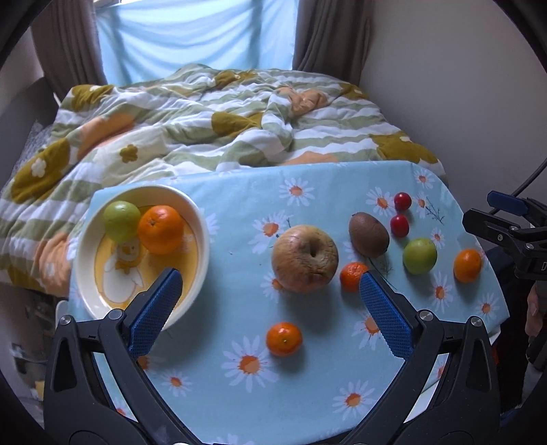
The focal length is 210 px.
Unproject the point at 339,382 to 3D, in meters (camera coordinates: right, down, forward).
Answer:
(0.076, 0.194, 0.168)

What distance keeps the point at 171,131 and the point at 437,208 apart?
0.763m

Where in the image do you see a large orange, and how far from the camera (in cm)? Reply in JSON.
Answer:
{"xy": [160, 229], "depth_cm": 20.8}

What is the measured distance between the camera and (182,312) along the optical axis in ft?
0.572

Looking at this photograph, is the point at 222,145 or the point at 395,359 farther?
the point at 222,145

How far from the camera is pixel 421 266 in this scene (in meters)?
0.223

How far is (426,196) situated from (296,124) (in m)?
0.551

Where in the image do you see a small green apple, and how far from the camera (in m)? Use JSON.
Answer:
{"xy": [420, 256], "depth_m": 0.223}

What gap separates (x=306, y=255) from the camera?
0.641 feet

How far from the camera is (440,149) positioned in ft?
2.228

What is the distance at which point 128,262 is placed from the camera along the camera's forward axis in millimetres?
223

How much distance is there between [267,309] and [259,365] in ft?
0.220

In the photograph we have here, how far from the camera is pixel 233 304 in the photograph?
0.218 meters

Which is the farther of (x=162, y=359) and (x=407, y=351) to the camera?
(x=162, y=359)

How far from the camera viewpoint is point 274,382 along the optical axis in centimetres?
16.9

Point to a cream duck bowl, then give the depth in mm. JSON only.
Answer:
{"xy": [201, 239], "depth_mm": 228}

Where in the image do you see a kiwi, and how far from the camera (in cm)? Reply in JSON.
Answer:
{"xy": [369, 234], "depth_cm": 24.4}

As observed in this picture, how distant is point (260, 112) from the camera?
751 millimetres

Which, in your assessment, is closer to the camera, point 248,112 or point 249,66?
point 248,112

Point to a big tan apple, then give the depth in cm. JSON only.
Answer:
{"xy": [304, 258], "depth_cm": 19.2}

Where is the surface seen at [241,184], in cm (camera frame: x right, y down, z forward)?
(-4.6, -3.8, 31.6)

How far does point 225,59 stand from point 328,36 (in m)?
0.675
